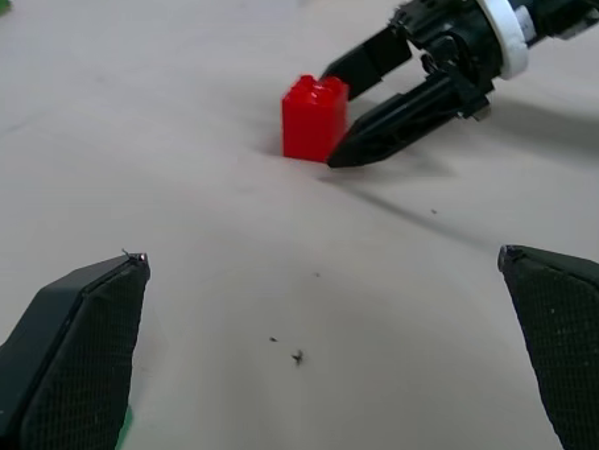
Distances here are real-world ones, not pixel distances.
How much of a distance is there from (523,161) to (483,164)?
0.023 metres

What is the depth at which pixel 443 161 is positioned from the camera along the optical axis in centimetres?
30.5

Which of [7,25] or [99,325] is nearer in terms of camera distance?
[99,325]

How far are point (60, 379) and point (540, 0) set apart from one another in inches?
11.33

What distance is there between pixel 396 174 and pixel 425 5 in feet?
0.294

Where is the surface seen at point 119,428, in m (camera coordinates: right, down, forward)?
(-0.028, 0.032, 0.079)

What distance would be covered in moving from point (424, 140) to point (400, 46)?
0.059 meters

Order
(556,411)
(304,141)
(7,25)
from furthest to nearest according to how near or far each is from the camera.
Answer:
(7,25) → (304,141) → (556,411)

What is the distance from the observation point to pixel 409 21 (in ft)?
0.909

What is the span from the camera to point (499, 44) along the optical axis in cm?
25.8

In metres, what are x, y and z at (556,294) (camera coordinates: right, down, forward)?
(0.041, 0.011, 0.084)

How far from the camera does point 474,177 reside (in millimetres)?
292

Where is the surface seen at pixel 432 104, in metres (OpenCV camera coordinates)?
(0.067, -0.061, 0.268)

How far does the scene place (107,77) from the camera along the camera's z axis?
0.425 meters

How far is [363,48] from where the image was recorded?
1.068 feet

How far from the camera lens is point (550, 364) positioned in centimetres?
8.4

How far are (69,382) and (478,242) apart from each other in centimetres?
21.8

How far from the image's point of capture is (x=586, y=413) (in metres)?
0.075

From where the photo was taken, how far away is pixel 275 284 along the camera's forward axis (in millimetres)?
230

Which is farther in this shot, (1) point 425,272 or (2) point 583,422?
(1) point 425,272

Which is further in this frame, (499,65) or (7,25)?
(7,25)

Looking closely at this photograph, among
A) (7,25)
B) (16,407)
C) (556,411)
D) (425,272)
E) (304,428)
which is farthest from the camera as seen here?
(7,25)
